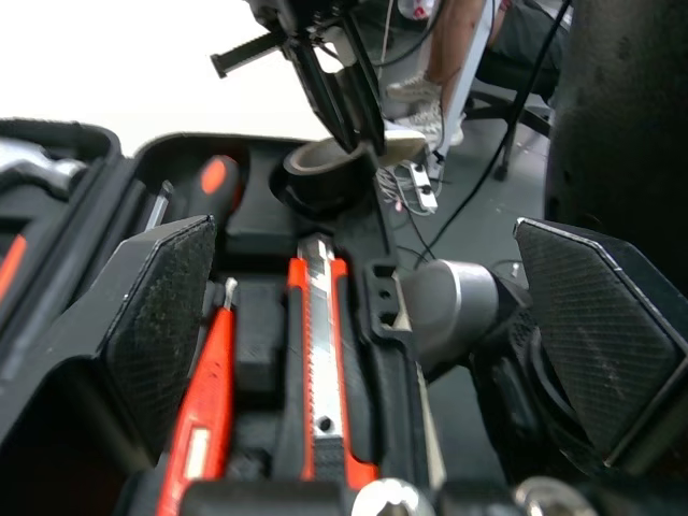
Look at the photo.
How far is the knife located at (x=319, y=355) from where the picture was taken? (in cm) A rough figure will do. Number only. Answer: 18
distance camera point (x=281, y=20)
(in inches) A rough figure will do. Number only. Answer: 8
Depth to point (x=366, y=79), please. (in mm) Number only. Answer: 222
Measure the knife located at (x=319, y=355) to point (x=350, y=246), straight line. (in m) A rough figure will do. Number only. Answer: 0.07
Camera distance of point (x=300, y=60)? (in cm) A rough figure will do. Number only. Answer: 22
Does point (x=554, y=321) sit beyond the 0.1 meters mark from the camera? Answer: No
